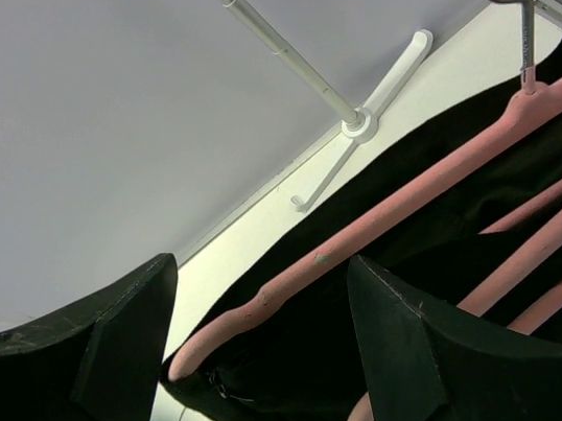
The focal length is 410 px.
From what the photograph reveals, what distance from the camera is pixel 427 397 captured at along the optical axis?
0.078 m

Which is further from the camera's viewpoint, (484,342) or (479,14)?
(479,14)

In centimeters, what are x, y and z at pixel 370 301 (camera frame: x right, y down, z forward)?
(2.5, 2.6, 11.7)

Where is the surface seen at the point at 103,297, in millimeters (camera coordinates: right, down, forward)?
(-44, 22, 101)

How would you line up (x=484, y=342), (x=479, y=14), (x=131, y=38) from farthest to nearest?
(x=479, y=14) > (x=131, y=38) > (x=484, y=342)

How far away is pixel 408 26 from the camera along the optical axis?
2.247 ft

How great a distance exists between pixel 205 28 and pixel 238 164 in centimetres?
28.3

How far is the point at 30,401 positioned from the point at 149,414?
2.72 inches

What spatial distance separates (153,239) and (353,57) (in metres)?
0.539

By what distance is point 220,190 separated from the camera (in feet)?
2.712

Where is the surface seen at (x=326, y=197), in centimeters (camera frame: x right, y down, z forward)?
(8.0, -2.2, 73.6)

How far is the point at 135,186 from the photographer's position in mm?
733

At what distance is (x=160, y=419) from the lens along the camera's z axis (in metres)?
0.813

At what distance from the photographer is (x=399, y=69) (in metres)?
0.701

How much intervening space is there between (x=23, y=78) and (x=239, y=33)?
11.68 inches

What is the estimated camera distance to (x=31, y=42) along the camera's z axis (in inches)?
19.21

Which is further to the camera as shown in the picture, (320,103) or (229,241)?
(229,241)

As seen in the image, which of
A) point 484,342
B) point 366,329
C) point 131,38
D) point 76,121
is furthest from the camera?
point 76,121

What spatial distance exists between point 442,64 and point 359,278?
2.158ft

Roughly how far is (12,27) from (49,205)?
31.7 cm

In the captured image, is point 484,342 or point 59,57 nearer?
point 484,342

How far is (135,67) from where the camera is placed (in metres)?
0.563

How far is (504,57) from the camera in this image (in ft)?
2.049
